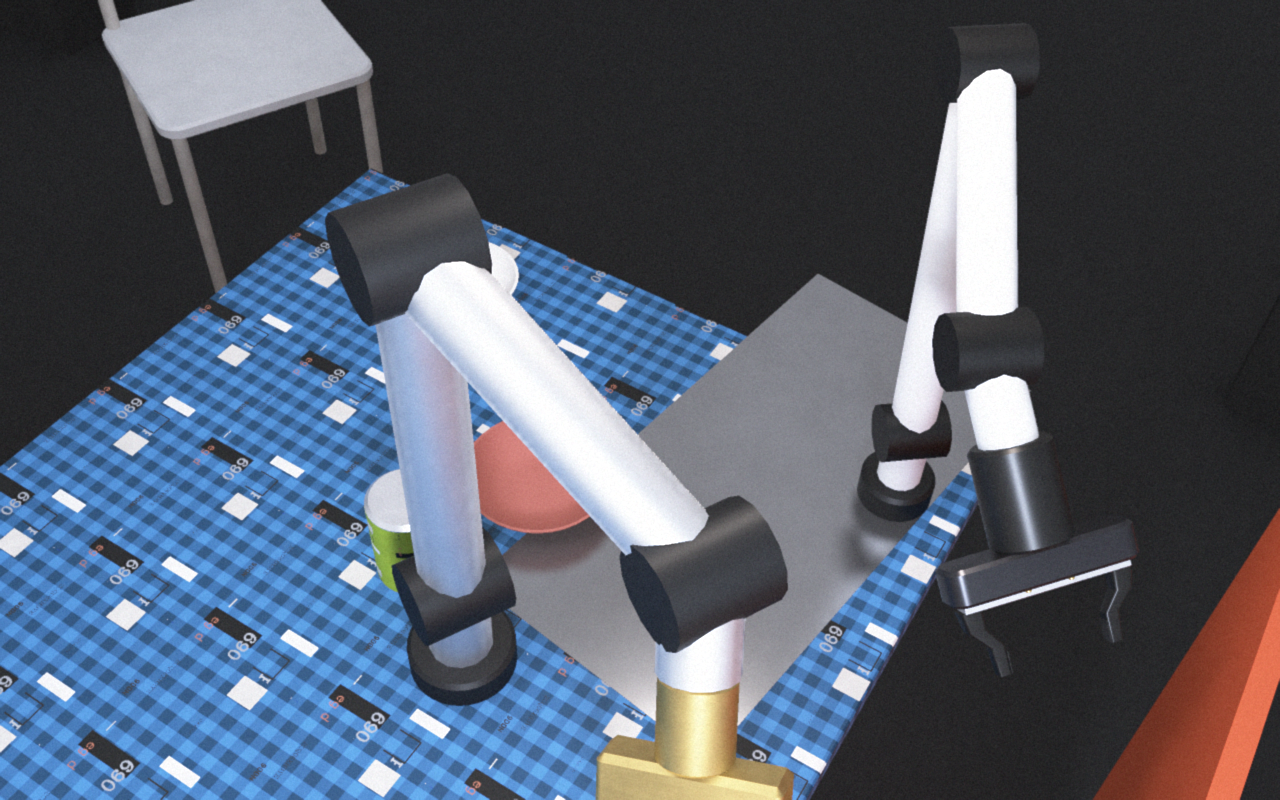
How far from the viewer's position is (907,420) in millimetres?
1256

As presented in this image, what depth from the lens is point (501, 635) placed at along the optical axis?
1200 millimetres

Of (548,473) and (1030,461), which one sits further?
(548,473)

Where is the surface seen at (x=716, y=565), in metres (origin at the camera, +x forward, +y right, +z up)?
(0.820, 0.048, -0.103)

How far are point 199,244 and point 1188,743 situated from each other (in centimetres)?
242.2

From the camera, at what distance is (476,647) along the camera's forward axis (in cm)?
116.3

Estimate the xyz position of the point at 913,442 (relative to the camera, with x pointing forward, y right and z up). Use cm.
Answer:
(126.3, 26.2, -4.1)

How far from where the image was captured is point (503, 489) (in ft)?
4.433

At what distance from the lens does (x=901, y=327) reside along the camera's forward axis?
153.2 cm

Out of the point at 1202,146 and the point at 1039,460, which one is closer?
the point at 1039,460

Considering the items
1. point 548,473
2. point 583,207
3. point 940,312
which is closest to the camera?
point 940,312

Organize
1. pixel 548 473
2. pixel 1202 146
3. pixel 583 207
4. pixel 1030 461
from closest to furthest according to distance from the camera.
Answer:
pixel 1030 461 → pixel 548 473 → pixel 583 207 → pixel 1202 146

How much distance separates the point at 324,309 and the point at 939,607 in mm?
1321

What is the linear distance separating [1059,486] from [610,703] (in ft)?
1.522

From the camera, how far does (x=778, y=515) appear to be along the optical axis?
134.4 centimetres

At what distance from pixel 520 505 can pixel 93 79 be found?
8.405ft

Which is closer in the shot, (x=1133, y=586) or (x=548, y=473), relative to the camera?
(x=548, y=473)

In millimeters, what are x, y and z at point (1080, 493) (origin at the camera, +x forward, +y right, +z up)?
(2548, 852, -181)

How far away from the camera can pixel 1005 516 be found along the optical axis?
0.948 metres

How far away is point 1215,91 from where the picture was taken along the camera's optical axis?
3466 millimetres

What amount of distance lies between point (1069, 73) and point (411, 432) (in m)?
3.012

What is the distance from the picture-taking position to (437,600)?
1087mm

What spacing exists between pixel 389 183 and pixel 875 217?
165.7cm
